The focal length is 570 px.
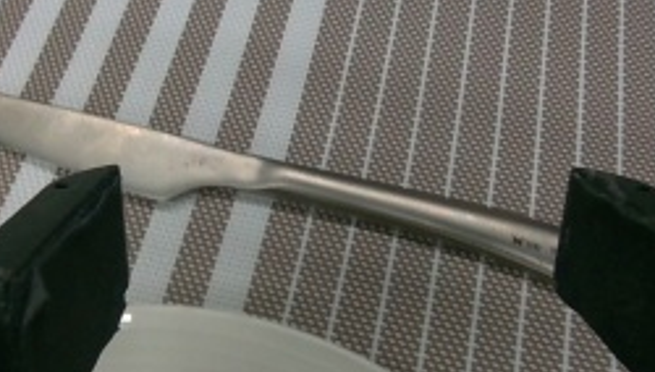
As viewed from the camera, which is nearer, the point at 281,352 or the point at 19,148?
the point at 281,352

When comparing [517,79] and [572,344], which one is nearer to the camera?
[572,344]

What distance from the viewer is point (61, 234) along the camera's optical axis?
0.062 metres

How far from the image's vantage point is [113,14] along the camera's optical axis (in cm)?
19.2

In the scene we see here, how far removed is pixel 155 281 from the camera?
6.31 inches

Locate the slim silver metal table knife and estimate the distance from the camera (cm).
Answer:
[263,174], 17.0 cm

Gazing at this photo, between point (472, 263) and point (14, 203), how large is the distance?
0.137 metres

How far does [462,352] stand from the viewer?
0.158 metres

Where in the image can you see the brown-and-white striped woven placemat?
(470,32)

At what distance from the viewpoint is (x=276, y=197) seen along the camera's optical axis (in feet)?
0.559

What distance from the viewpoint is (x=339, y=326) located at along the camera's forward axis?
0.521ft

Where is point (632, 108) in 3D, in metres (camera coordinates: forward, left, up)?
(0.188, -0.098, 0.025)

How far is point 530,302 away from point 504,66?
77 millimetres

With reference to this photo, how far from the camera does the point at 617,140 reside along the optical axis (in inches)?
7.24

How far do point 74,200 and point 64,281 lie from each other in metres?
0.011

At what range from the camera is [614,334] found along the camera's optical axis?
0.087 m

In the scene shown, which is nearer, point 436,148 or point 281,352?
point 281,352

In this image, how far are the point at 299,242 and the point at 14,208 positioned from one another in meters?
0.086

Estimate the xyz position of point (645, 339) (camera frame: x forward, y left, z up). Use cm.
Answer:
(8.0, -4.3, -2.1)
